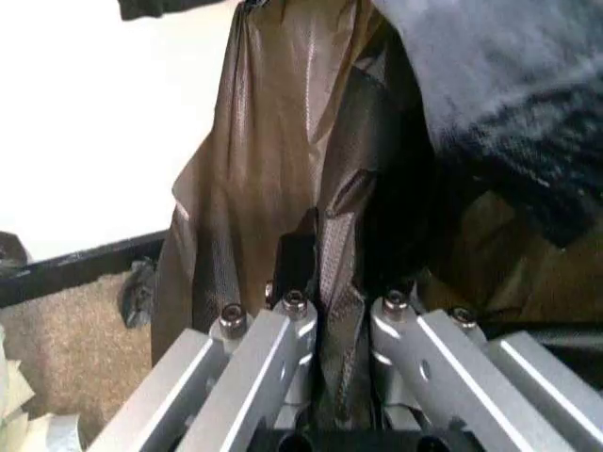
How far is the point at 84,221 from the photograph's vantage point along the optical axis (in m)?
0.39

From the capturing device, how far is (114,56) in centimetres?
28.3

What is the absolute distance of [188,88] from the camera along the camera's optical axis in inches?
12.74

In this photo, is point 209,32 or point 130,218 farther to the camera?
point 130,218

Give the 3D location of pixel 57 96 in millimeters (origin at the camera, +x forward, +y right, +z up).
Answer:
(289, -232, 95)

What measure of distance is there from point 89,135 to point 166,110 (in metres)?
0.08

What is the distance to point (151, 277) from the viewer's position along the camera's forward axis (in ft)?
1.48

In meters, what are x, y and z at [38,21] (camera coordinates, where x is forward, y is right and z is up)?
(0.249, -0.216, 0.129)

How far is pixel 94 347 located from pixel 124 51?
30.1 centimetres

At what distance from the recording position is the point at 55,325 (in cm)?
41.8

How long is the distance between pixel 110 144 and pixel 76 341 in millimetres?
222

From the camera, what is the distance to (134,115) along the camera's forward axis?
1.063ft

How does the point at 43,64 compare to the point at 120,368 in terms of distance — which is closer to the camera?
the point at 43,64

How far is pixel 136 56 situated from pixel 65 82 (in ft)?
0.22

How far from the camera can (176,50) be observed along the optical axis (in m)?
0.30

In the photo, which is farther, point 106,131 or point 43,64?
point 106,131

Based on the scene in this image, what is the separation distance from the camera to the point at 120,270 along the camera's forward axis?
458 mm

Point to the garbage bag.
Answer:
(283,160)
